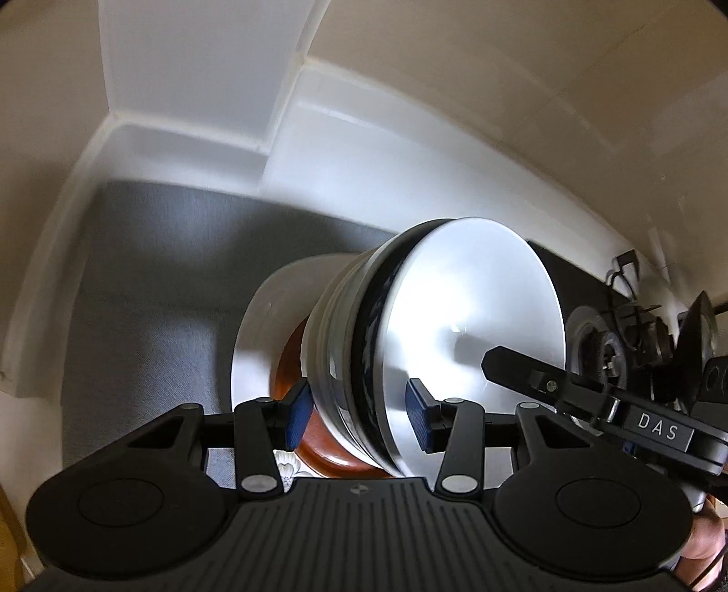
How far is the surface at (198, 168) to the surface at (574, 482)? No need to be exact. Use a full sentence.
Answer: Between the surface at (198, 168) and the surface at (574, 482), the distance is 33 centimetres.
How much farther from the viewer is the surface at (569, 137) than the surface at (317, 228)? No need to be exact. Use a full sentence.
Answer: The additional distance from the camera to the surface at (569, 137), beyond the surface at (317, 228), is 6 centimetres.
how far away is the surface at (574, 482) from the camera in this shot
No need to be exact. Use a full sentence.
Answer: The surface at (574, 482) lies at roughly 5 centimetres from the camera.
Which lies at a shorter distance from the camera: the surface at (545, 186) or the surface at (198, 168)? Use a full sentence.
Answer: In this photo, of the surface at (545, 186) and the surface at (198, 168), the one closer to the camera is the surface at (198, 168).
How far does the camera sit from the surface at (626, 225)? No need to be exact. Use a full sentence.
Answer: The distance between the lens and the surface at (626, 225) is 50 centimetres.
Give the 3D distance separating the surface at (610, 344) and the surface at (569, 137). No need to be exact. Use a full sentence.
Answer: The real-world distance between the surface at (610, 344) and the surface at (569, 137) is approximately 31 centimetres.
depth from camera for the surface at (610, 344)
No need to be exact. Use a full sentence.
Answer: The camera is separated from the surface at (610, 344) by 42 centimetres.
